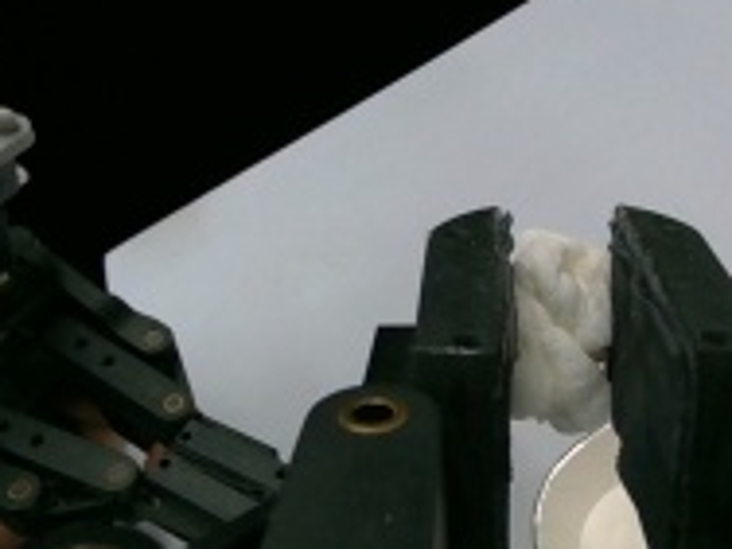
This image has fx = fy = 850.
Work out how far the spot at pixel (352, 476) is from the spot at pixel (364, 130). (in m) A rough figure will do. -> Straight line: 0.45 m.
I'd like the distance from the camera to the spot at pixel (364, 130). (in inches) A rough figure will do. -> It's about 20 in away.
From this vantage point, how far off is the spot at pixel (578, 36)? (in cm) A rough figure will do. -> Somewhere near 46 cm.
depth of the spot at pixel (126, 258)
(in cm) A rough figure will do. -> Looks like 53 cm.
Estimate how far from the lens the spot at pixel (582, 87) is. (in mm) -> Looks like 424 mm.
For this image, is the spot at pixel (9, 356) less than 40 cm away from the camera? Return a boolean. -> True
